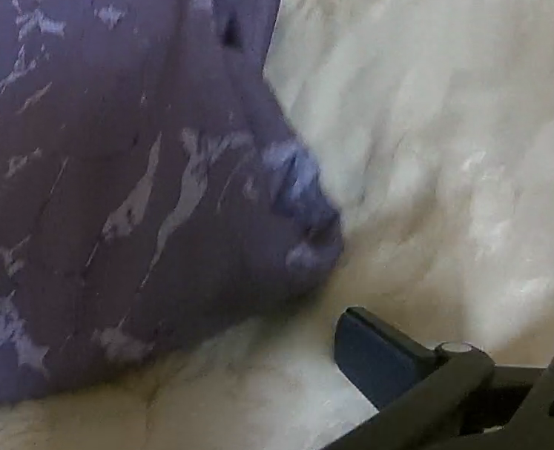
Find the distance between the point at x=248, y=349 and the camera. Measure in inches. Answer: That's 6.9 inches.
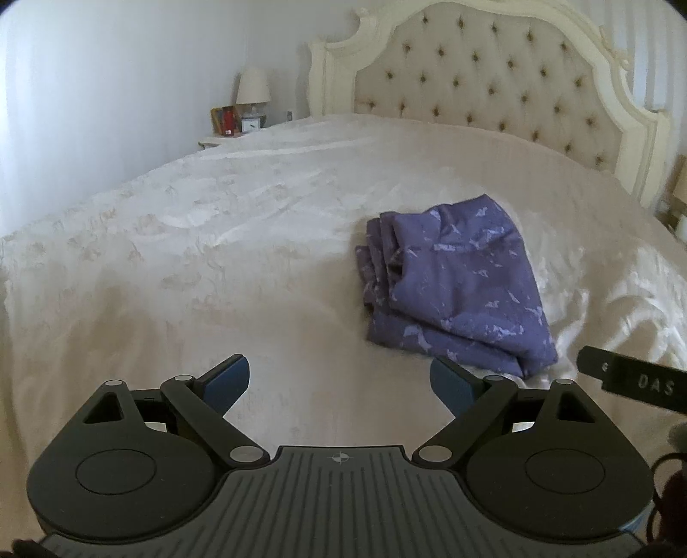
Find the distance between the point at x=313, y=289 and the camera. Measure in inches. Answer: That's 14.6 inches.
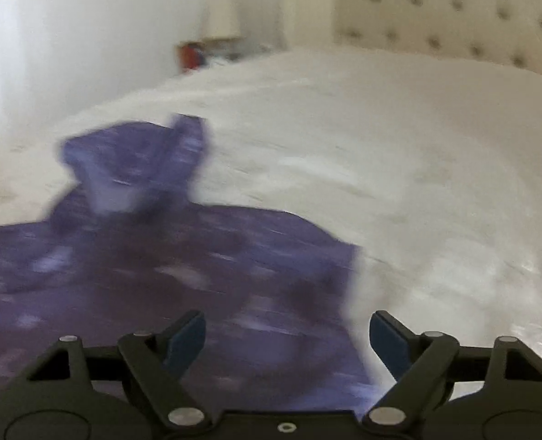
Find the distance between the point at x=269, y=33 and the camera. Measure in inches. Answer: That's 59.1 inches.
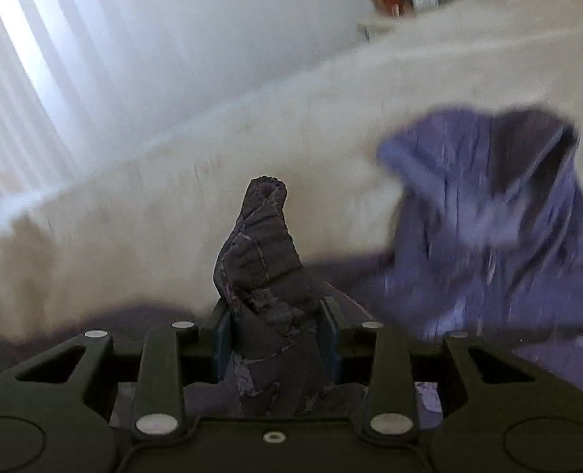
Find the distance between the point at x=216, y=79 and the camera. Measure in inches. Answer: That's 53.3 inches.
